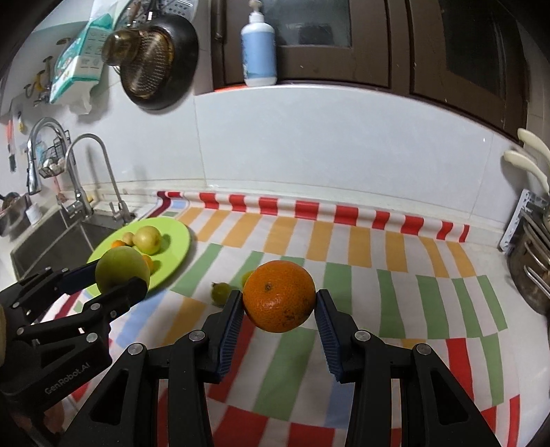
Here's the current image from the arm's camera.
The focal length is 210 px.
point [306, 391] distance from viewpoint (mm):
159
point [331, 251] camera depth (mm):
331
point [302, 383]/point [308, 181] farther from lens:
point [308, 181]
point [296, 348] z-depth (mm):
201
